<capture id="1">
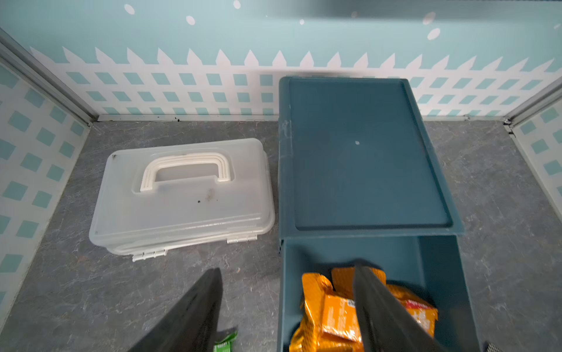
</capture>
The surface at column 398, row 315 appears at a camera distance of 6.5 cm.
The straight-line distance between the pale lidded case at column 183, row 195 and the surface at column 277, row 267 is 21.6 cm.
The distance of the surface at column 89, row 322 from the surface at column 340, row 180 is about 47.1 cm.
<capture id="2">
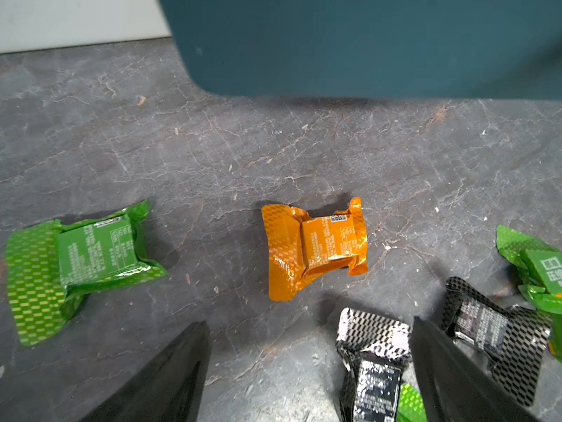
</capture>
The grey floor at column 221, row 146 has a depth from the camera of 20.7 cm.
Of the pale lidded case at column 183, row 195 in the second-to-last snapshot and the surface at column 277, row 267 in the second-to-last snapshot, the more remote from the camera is the surface at column 277, row 267 in the second-to-last snapshot.
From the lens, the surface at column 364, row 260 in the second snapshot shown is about 18.6 cm away.
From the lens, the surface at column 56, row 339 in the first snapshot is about 32.2 cm away.
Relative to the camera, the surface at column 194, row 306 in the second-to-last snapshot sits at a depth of 7.1 cm.
